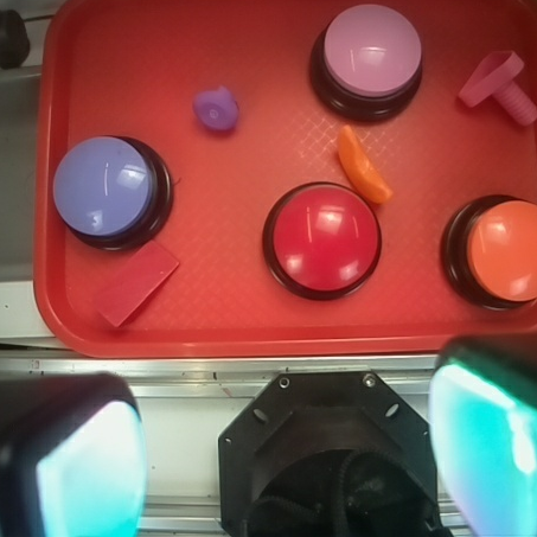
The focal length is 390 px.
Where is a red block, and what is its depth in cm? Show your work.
Pixel: (135, 283)
Edge pixels: (103, 318), (166, 249)
Size in the image = √((166 − 103)² + (318 − 249)²) = 93 px
Actual size ≈ 6.9 cm
Distance = focal length × actual size ÷ size in the image = 390 × 6.9 ÷ 93 = 28.9 cm
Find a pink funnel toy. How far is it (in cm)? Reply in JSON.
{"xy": [497, 83], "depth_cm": 27.5}
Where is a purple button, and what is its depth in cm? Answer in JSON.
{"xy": [109, 189], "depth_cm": 26.7}
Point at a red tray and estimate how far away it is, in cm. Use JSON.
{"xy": [289, 2], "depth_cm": 31.2}
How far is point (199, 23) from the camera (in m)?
0.310
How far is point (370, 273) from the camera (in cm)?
28.6
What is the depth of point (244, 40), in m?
0.309
